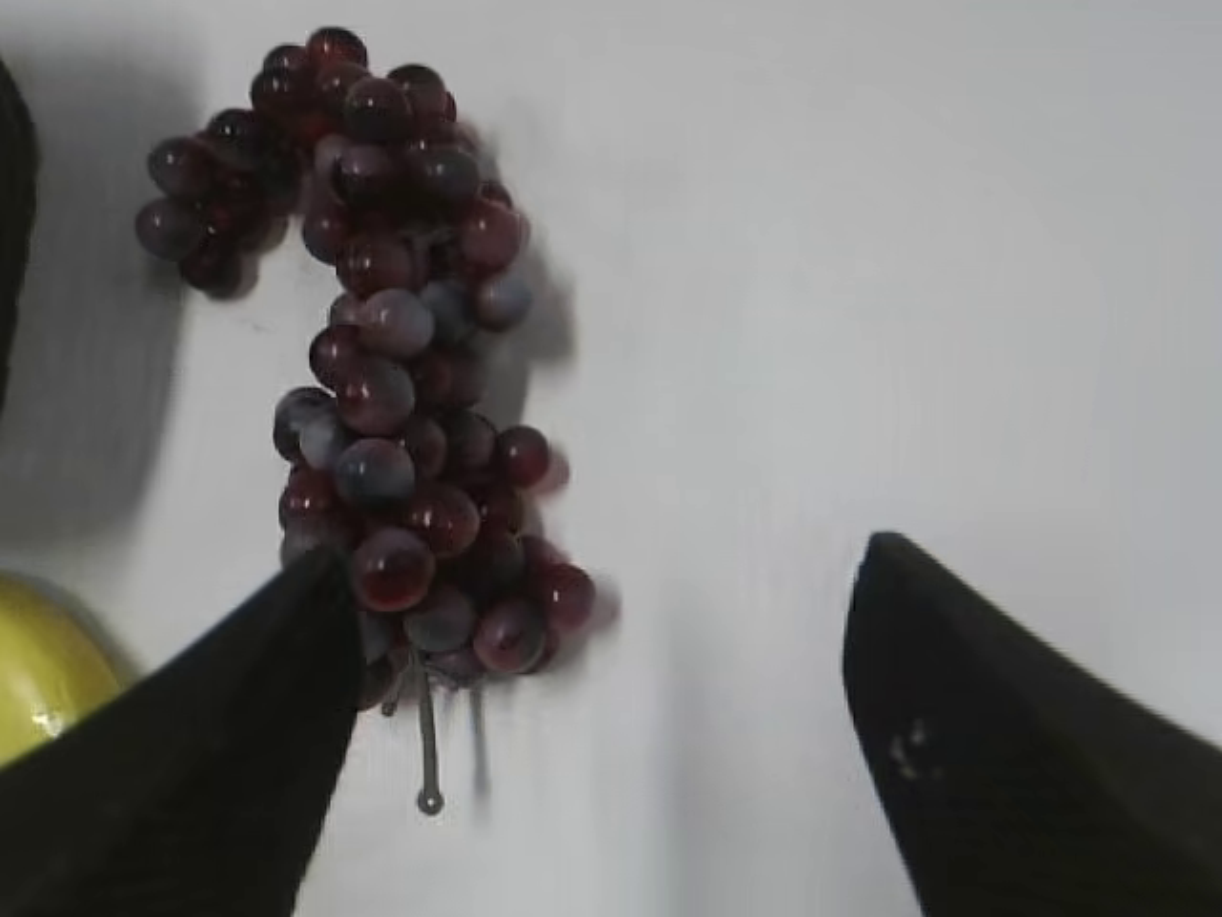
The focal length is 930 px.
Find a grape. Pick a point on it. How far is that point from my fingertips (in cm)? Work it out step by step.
Where the fingertips would meet: pixel (606, 620), depth ~ 12.1 cm
Grape: pixel (392, 562), depth ~ 21.8 cm
Forward = object depth - fingertip depth = 21.8 - 12.1 = 9.7 cm
Right of the fingertips ~ -5.1 cm
Down from the fingertips ~ 0.7 cm
Total distance = sqrt(forward**2 + right**2 + down**2) = sqrt(9.7**2 + (-5.1)**2 + 0.7**2) = 11.0 cm
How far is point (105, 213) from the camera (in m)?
0.318
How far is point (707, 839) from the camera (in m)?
0.262
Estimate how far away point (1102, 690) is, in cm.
8.4
